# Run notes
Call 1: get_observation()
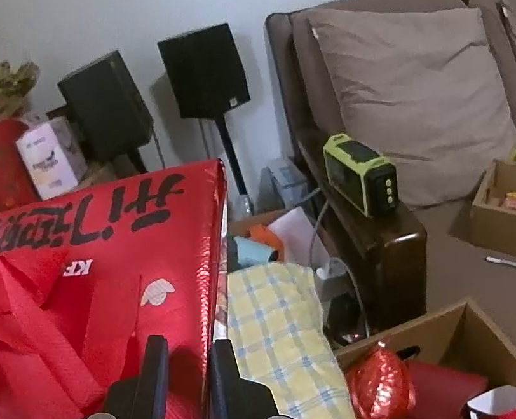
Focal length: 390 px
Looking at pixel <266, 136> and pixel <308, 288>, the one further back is pixel <266, 136>.
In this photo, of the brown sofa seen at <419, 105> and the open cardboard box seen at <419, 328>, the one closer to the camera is the open cardboard box.
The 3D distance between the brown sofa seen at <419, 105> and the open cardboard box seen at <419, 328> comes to 58 cm.
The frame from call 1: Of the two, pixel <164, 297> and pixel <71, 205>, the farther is pixel <71, 205>.
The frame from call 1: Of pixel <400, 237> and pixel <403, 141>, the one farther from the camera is pixel <403, 141>.
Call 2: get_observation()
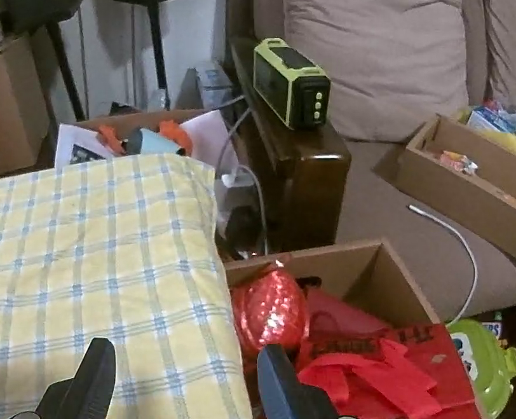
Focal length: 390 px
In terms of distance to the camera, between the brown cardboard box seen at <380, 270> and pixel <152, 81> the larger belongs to pixel <152, 81>.
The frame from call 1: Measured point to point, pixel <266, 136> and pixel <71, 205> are 106 cm apart.
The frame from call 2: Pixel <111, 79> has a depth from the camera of 106 cm.
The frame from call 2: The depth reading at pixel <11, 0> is 61 cm.
